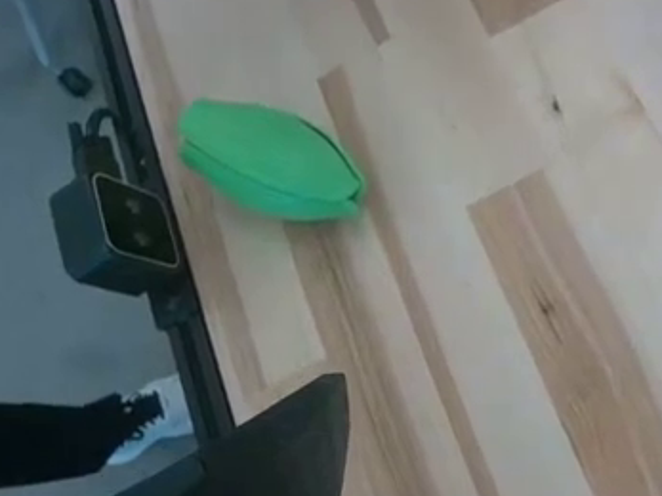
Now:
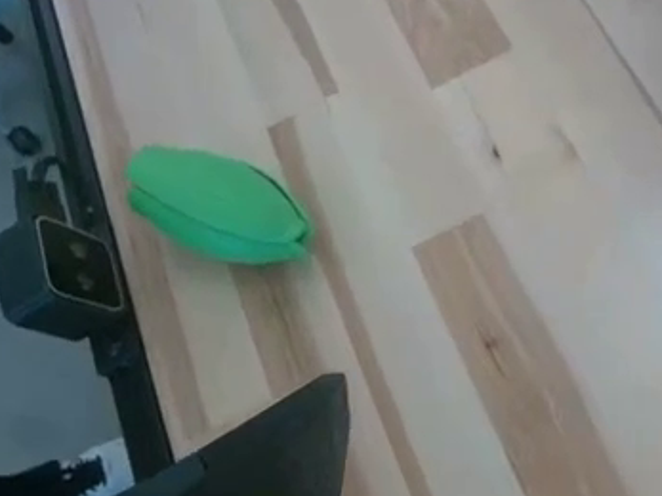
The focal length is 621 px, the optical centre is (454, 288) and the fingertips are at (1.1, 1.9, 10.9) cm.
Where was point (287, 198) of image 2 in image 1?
[339, 153]
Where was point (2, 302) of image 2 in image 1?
[64, 258]
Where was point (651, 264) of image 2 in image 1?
out of view
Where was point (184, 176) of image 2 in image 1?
[234, 131]
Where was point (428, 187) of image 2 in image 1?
[484, 143]
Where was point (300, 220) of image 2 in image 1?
[352, 177]
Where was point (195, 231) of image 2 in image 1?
[247, 188]
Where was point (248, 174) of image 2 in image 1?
[300, 128]
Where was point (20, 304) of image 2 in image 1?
[80, 261]
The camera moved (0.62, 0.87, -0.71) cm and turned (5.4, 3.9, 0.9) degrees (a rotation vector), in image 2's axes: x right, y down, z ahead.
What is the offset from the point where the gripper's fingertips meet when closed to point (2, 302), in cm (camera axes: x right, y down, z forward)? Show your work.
Same point in image 1: (64, 258)
Lens distortion: small
Corrected for the turn = (64, 258) rotated by (-5.4, -3.9, -0.9) degrees = (2, 323)
Disparity in y = 323 − 302 = 21 px
Pixels from centre = 323 − 288 = 35 px
Depth = (focal length × move down − pixels from centre × move ahead) / disparity = (621 × 0.87 − 35 × (-0.71)) / 21 = (540.27 − (-24.85)) / 21 = 565.12 / 21 = 26.9 cm
Right of the camera ≈ -19.8 cm
Down from the camera ≈ 0.6 cm
Offset = (right, down, depth) − fingertips = (-19.8, 0.6, 26.9) − (1.1, 1.9, 10.9) = (-20.9, -1.3, 16.0) cm
Between the fingers? no
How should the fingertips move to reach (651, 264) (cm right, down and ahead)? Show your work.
Same point in image 1: out of view, so can't triangulate
Estimated depth ≈ 27.0 cm
Right of the camera = (x − centre x) × depth / focal length = (651 − 454) × 27.0 / 621 = 8.6 cm
Down from the camera = (y − centre y) × depth / focal length = (264 − 288) × 27.0 / 621 = -1.0 cm
Offset = (right, down, depth) − fingertips = (8.6, -1.0, 27.0) − (1.1, 1.9, 10.9) = (7.5, -2.9, 16.1) cm
Between the fingers? no
